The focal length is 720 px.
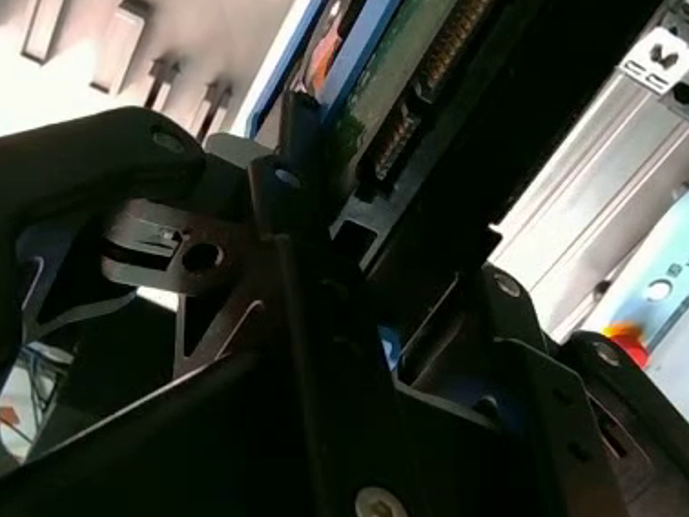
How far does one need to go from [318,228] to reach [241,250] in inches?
0.52

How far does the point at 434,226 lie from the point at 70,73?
0.373 meters

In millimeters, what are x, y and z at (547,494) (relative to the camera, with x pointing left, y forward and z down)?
(-23, 85, 27)

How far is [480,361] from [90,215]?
0.063 metres

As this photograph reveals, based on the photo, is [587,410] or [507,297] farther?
[507,297]

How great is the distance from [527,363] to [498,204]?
0.091 ft

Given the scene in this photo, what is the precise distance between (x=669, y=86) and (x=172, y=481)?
1.038 feet

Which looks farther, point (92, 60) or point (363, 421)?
point (92, 60)

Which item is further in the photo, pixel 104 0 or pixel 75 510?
pixel 104 0

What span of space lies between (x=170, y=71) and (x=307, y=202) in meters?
0.336

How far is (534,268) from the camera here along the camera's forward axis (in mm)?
531

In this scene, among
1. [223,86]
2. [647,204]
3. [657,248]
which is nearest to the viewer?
[223,86]

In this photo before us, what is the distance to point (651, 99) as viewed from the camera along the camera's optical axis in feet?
1.513

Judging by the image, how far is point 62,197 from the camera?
0.093 m

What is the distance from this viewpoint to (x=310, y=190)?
12.7cm

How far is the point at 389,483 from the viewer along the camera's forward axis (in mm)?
74

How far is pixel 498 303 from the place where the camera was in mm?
124

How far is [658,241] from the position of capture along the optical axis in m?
0.470

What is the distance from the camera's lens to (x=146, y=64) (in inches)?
16.81

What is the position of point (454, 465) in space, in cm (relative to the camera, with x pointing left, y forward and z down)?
(-1.3, 9.0, 2.5)

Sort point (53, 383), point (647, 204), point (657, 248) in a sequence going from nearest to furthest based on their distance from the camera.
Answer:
1. point (657, 248)
2. point (647, 204)
3. point (53, 383)

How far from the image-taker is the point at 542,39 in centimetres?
10.5

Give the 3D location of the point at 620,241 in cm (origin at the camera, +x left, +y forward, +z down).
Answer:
(-19.4, 52.0, -1.3)
